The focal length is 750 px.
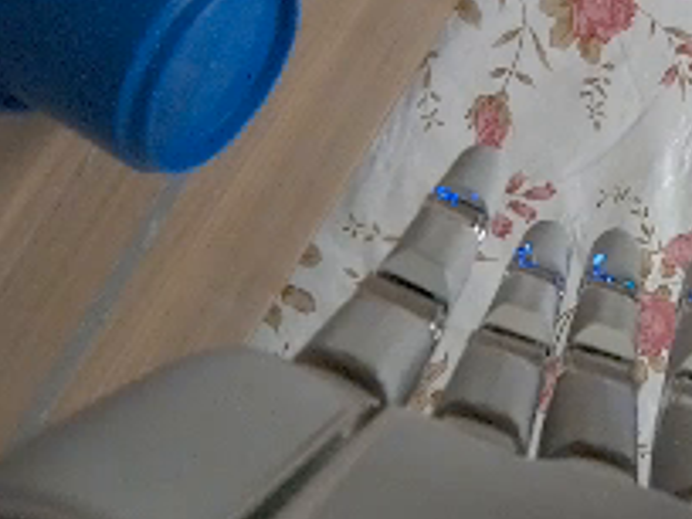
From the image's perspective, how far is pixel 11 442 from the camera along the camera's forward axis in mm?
382

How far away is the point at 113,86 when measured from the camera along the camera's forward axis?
0.673 ft

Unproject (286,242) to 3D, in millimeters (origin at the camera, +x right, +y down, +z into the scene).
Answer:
(-32, -10, 561)

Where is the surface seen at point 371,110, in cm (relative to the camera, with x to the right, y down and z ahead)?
(2.2, -9.4, 54.9)

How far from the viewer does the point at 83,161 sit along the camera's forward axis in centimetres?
30.1

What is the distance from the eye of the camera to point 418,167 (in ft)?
2.044

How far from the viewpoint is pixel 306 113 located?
1.477ft

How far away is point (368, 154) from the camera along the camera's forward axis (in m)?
0.632

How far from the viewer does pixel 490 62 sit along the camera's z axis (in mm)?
603

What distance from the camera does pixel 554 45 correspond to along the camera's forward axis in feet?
1.933

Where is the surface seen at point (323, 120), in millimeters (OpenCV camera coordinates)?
(-7, -75, 479)

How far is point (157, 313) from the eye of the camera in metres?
0.440
